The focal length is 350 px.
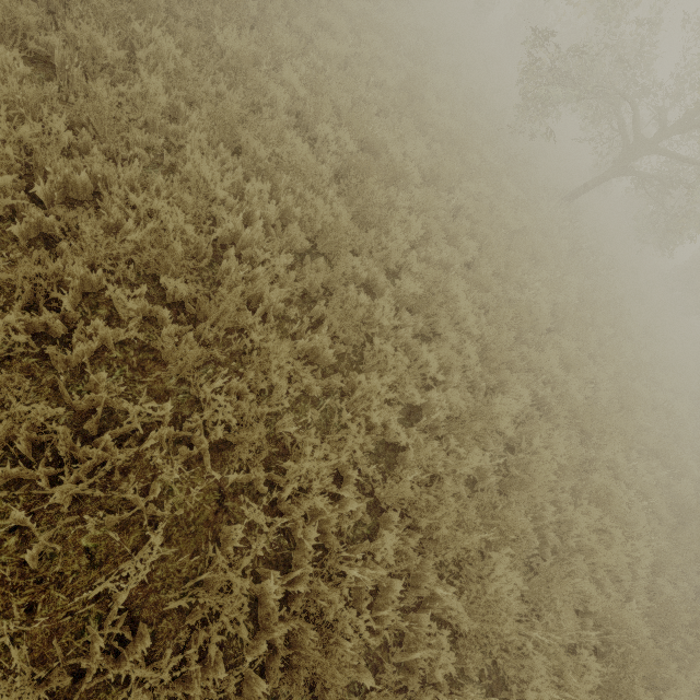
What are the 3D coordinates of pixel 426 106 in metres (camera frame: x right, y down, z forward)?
(2.07, -6.64, 9.55)

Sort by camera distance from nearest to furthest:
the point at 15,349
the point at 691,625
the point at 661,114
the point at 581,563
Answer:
the point at 15,349 < the point at 581,563 < the point at 691,625 < the point at 661,114

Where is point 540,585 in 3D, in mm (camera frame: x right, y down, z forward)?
(2435, 3007, 4465)

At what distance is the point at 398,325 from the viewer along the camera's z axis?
560 cm

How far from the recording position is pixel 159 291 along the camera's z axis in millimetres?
3648

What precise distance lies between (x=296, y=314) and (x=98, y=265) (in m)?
2.13

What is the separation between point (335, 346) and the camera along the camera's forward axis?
438cm

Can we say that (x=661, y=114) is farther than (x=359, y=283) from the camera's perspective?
Yes

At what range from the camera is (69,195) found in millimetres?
3523

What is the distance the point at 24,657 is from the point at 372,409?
3.14m

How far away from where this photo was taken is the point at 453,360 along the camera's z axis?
17.6 feet

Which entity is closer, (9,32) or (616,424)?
(9,32)

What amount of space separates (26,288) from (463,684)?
548cm

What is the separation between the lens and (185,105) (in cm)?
475

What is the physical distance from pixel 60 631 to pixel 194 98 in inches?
234

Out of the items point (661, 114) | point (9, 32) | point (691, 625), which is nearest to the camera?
point (9, 32)

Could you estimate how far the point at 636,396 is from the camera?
1004 centimetres

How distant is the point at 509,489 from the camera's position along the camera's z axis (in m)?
5.16

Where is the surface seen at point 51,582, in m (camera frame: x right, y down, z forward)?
(-2.00, 1.56, 2.35)

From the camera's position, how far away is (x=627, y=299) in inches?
572

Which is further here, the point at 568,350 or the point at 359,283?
the point at 568,350

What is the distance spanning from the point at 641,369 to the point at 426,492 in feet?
33.9

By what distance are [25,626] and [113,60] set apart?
5570mm
